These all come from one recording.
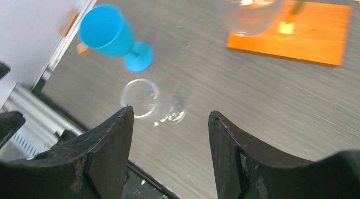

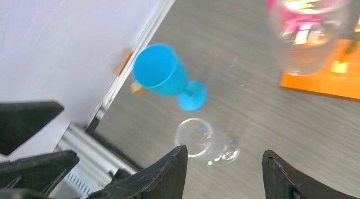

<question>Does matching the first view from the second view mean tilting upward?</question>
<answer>no</answer>
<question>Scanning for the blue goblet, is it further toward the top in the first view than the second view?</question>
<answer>yes</answer>
